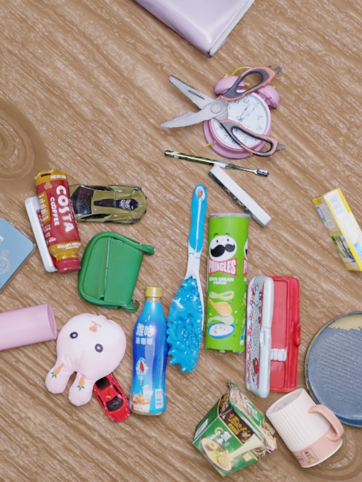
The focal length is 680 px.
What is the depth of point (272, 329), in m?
1.098
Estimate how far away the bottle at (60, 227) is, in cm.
116.3
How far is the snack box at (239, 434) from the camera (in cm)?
115.3
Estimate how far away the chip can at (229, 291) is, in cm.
116.5
